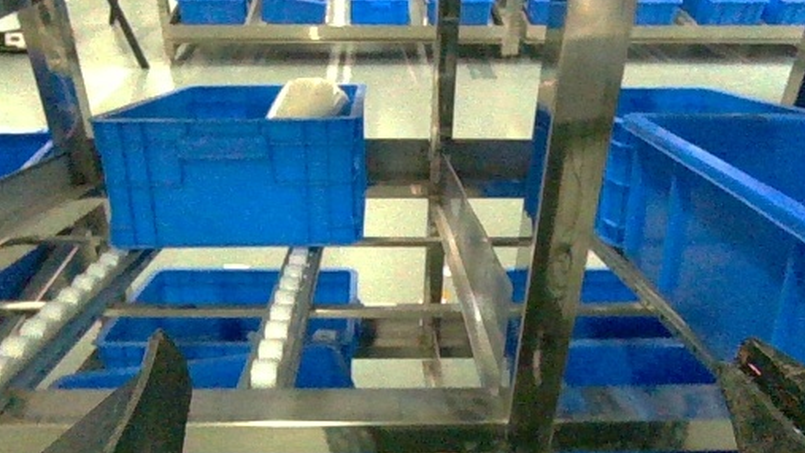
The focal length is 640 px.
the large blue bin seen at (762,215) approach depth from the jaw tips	0.323m.
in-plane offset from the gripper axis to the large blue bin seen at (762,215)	Right: 0.248m, down: 0.160m.
